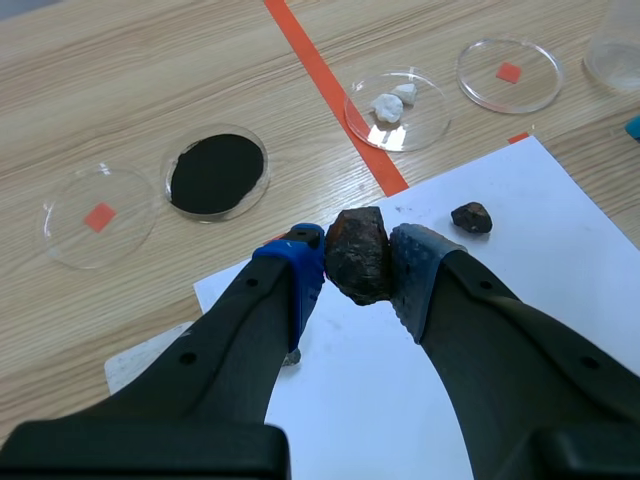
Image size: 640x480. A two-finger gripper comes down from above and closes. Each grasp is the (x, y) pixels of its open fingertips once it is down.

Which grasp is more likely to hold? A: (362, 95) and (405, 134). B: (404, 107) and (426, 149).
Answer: A

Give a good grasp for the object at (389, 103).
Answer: [[357, 110], [414, 116]]

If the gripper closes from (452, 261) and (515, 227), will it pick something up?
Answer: No

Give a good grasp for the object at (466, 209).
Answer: [[446, 235], [492, 211]]

